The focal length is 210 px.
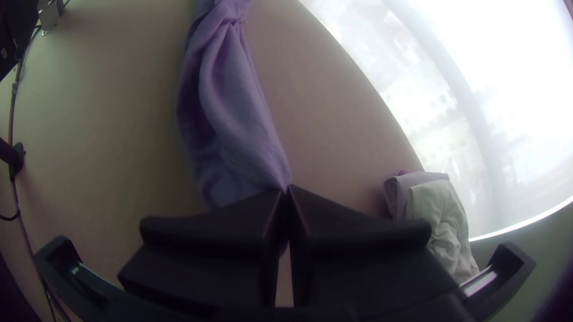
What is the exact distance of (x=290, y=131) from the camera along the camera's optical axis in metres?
0.306

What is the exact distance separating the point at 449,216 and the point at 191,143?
1.300 feet

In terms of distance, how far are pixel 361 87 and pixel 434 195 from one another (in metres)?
0.287

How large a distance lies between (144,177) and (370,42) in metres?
0.742

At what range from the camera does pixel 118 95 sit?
0.208 meters

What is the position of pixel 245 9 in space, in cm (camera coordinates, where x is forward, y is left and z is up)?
(38.3, 9.3, 28.0)

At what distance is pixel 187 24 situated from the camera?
1.006ft

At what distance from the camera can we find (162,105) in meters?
0.235

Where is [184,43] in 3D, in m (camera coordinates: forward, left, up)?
(0.286, 0.171, 0.156)

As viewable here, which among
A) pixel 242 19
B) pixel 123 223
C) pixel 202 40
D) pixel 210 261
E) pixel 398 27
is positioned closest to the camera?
pixel 210 261

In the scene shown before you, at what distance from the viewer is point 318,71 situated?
0.397 metres

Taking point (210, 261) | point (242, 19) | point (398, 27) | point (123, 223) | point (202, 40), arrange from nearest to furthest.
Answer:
point (210, 261) < point (123, 223) < point (202, 40) < point (242, 19) < point (398, 27)

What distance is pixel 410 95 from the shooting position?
59.6 centimetres

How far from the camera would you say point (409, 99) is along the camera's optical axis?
602 mm

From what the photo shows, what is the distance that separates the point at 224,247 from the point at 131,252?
222mm

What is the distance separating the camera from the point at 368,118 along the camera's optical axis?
40.6 cm

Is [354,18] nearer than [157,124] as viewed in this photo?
No

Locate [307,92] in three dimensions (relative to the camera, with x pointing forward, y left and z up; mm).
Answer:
(357, -36, 79)

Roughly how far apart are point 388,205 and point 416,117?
0.438 meters

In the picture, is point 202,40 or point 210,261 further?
point 202,40

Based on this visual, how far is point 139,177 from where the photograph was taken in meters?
0.189

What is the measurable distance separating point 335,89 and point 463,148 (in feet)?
1.686

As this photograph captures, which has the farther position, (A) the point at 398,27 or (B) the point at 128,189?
(A) the point at 398,27
